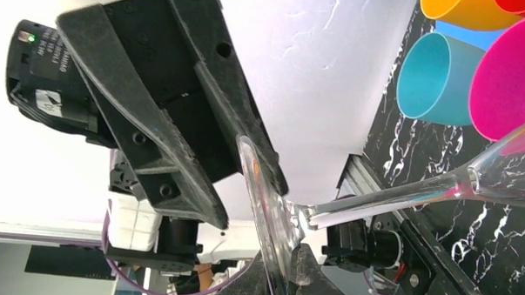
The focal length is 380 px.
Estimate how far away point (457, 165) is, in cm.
54.1
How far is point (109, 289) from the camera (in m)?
3.163
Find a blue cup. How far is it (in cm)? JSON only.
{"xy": [434, 75], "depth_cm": 39.7}
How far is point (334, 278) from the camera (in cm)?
88.7
